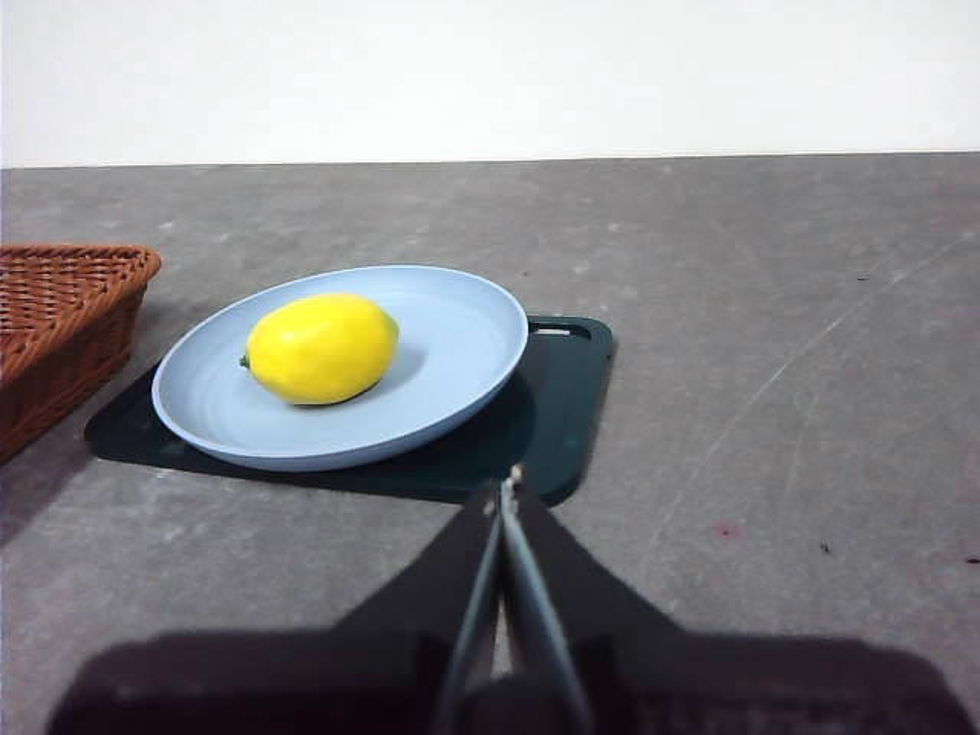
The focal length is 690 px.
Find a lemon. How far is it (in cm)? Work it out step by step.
Position in the image: (317, 351)
Edges: (247, 348), (394, 348)
Size in pixels = 394 - 247 = 147 px
Physical size ≈ 7.3 cm
Depth = focal length * physical size / size in pixels = 690 * 7.3 / 147 = 34.3 cm
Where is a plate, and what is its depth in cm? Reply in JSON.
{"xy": [461, 325], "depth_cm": 41.4}
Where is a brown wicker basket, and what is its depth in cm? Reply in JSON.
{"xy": [58, 345], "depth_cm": 35.4}
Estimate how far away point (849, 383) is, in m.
0.358
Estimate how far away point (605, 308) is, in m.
0.452
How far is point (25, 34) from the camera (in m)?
0.800
